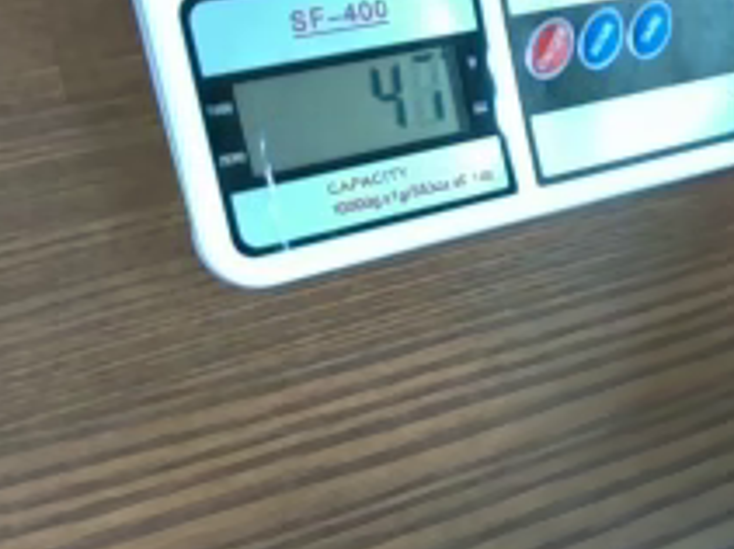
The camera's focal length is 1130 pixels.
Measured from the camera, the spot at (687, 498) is 29 centimetres away.
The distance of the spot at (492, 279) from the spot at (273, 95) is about 7 centimetres.
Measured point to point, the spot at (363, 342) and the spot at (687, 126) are 10 centimetres apart.
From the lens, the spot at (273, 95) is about 24 centimetres away.
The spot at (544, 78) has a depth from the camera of 26 centimetres.
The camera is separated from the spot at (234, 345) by 25 centimetres.
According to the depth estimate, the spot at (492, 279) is 27 centimetres from the camera.
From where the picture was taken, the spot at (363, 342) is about 26 centimetres away.
